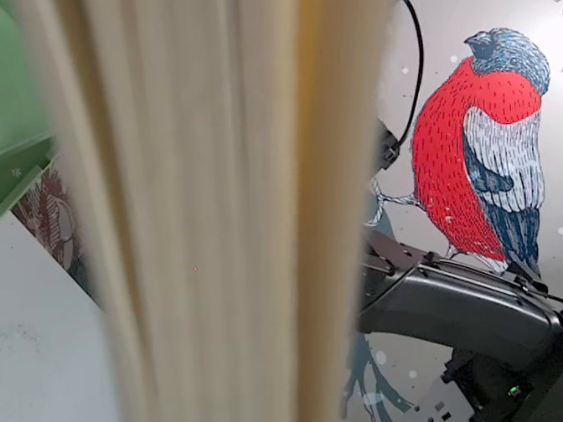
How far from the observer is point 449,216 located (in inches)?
32.34

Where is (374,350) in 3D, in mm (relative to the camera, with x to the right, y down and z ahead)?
(128, 185, 895)

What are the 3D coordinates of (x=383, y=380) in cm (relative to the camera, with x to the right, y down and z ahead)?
(14.2, 22.8, 90.6)

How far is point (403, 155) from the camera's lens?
2.610 ft

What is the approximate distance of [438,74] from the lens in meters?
0.764

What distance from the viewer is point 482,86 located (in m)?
0.768

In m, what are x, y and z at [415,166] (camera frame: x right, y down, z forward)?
(0.174, -0.062, 0.799)

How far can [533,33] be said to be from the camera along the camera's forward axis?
74.8cm

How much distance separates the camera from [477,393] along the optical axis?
53.0cm

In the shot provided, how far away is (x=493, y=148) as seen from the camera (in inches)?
31.22

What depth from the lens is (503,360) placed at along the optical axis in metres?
0.489

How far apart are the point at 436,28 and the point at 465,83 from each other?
78mm

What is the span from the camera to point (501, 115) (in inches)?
30.71
